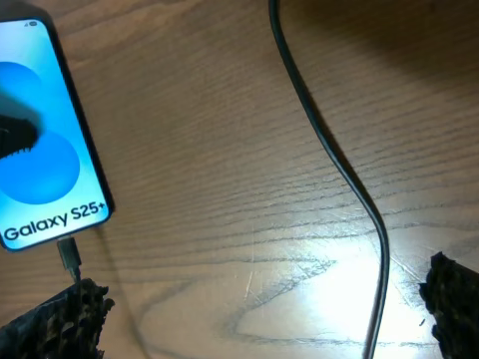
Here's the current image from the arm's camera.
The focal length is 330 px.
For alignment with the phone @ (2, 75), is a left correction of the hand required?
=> Yep
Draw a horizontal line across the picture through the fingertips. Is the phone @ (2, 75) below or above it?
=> Above
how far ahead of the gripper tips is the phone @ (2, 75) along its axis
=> Around 16.1 cm
